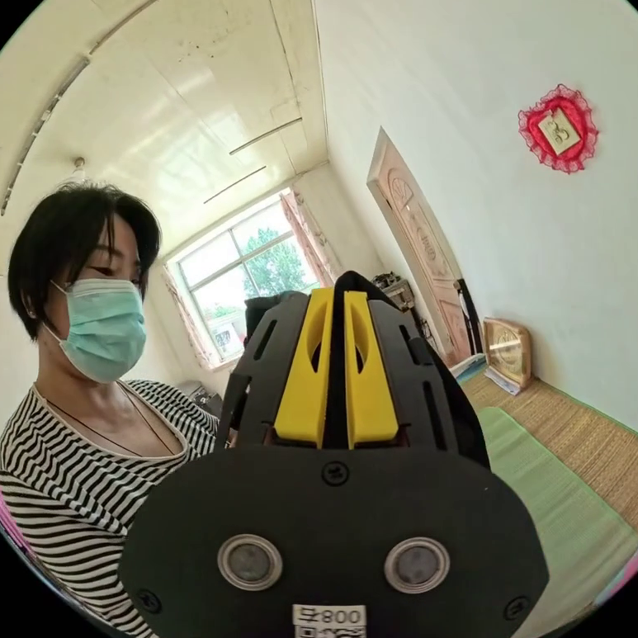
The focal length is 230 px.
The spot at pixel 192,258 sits 4.08 metres from the camera.
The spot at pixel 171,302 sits 4.03 metres from the camera.
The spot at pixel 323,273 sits 3.41 metres from the camera.
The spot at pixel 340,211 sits 3.30 metres from the camera.
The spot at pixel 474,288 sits 1.12 metres from the camera.
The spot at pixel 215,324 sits 4.20 metres from the camera.
